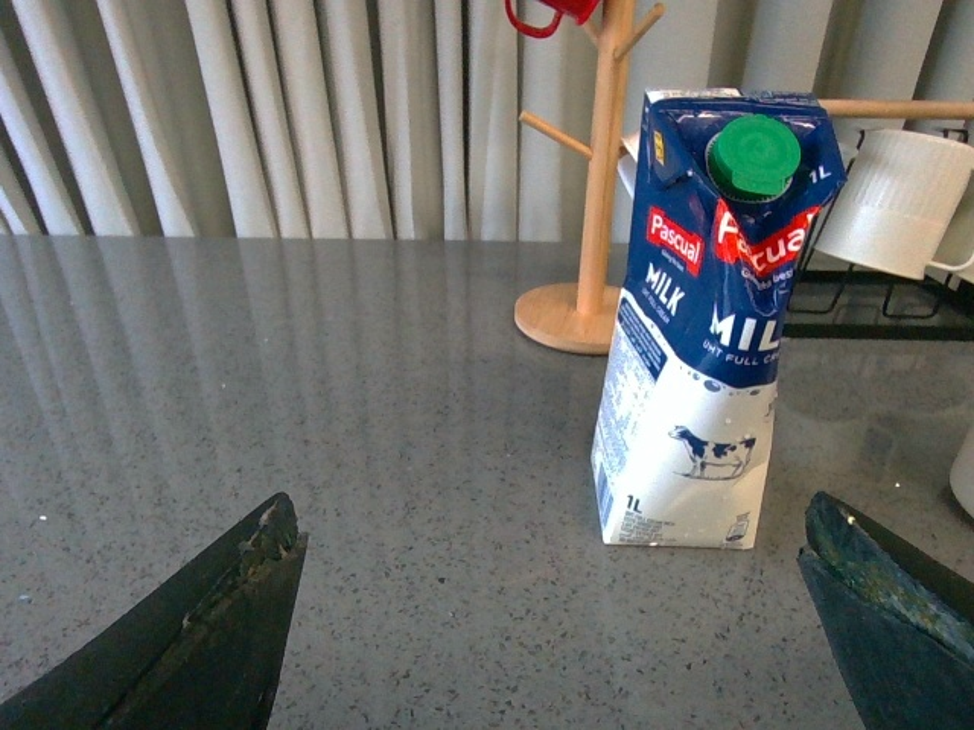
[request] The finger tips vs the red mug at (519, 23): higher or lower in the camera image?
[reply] Lower.
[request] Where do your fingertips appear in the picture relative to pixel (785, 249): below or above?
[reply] Below.
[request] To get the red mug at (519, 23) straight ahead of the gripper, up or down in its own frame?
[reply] Up.
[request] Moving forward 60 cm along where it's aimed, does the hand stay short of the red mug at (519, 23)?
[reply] No.
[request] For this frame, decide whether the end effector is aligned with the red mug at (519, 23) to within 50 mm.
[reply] No.
